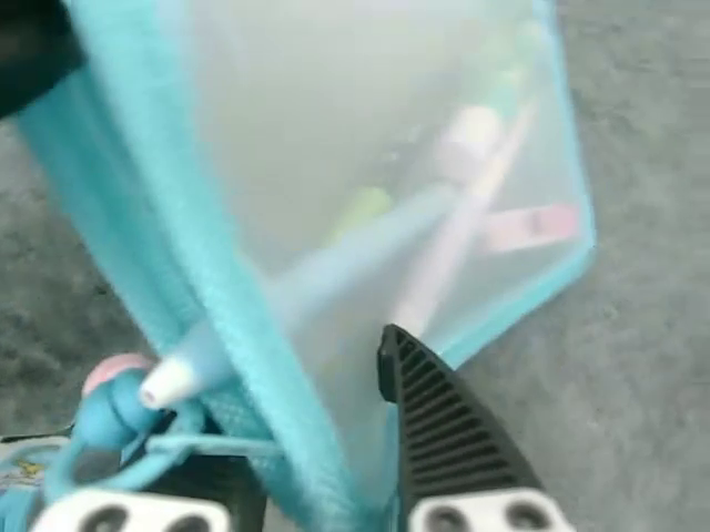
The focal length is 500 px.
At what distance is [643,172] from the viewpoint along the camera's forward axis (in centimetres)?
24.3

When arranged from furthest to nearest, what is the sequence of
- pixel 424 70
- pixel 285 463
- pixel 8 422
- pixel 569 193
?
pixel 569 193 → pixel 424 70 → pixel 8 422 → pixel 285 463

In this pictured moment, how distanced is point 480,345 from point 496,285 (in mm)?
25

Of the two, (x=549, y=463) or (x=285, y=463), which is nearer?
(x=285, y=463)

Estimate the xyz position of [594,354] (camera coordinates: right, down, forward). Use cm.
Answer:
(10.3, 4.0, 22.7)

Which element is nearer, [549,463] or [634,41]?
[549,463]

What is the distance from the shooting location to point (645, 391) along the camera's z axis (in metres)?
0.233

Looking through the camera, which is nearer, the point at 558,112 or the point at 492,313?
the point at 492,313

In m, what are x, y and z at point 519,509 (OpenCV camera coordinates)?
(0.023, 0.036, 0.075)

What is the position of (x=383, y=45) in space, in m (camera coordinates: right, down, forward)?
(0.007, -0.083, 0.189)

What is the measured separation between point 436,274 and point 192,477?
0.121m

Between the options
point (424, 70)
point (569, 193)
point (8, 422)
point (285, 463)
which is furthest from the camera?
point (569, 193)

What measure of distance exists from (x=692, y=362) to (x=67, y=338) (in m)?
0.269

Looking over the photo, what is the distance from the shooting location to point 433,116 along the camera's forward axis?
197 millimetres

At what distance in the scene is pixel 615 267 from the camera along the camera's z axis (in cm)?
23.4

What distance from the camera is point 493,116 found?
8.22 inches

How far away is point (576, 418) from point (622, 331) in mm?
46

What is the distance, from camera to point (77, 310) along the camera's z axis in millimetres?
170

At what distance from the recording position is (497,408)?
211 millimetres

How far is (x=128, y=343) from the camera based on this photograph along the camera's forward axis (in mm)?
174

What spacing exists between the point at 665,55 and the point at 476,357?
0.182 meters

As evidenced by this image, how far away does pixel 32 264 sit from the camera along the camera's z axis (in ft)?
0.551

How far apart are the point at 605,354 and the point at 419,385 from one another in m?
0.157
